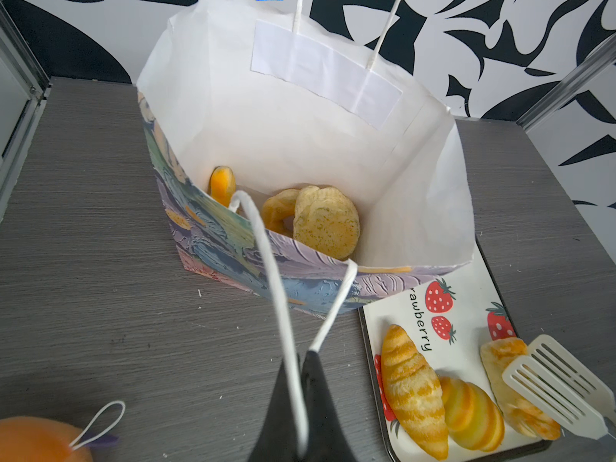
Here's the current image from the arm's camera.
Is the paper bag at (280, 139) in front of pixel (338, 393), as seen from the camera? yes
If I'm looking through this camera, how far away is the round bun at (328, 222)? Somewhere near 32.1 centimeters.
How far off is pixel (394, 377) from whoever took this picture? 33.5 centimeters.
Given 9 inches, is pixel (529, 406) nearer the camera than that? no
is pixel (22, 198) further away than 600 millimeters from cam no
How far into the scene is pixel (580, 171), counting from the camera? About 69.4 centimeters.
